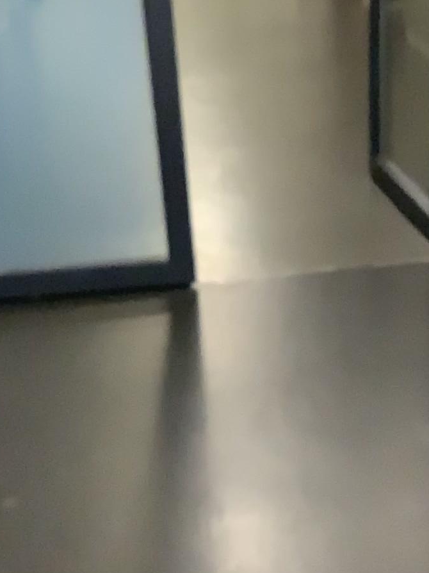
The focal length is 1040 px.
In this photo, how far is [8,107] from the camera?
3.23m

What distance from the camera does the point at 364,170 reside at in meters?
4.40

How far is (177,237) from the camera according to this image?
3.35 meters

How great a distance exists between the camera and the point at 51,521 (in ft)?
7.54

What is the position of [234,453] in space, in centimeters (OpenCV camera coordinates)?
(5, 40, 248)

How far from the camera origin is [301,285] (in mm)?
3366

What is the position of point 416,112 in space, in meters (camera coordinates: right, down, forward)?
(0.78, -0.67, 4.01)

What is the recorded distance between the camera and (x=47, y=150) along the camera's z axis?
3318mm

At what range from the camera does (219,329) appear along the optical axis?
3.12 m

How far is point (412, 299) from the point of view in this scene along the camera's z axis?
319cm

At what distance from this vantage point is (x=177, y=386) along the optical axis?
281cm

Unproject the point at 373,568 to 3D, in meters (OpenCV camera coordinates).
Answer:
(0.32, 0.56, 2.07)

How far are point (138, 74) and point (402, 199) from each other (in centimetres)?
133
